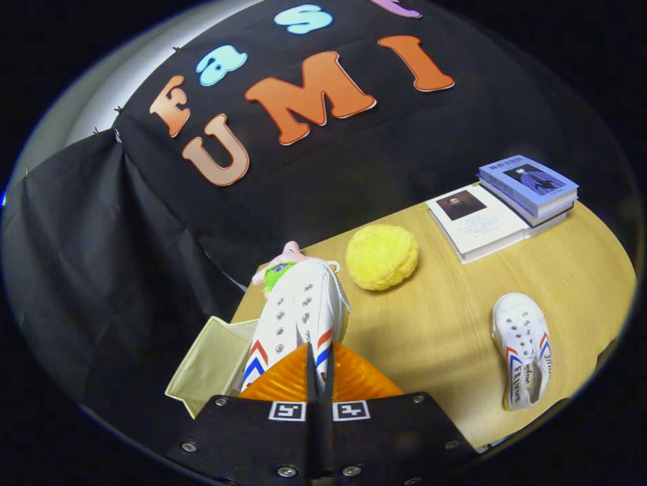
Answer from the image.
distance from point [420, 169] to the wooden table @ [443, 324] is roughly twenty-two inches
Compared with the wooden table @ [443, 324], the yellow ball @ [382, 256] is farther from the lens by four inches.
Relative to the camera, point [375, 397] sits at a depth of three inches.
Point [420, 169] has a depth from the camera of twenty-five inches.
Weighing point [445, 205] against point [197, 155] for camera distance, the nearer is point [445, 205].
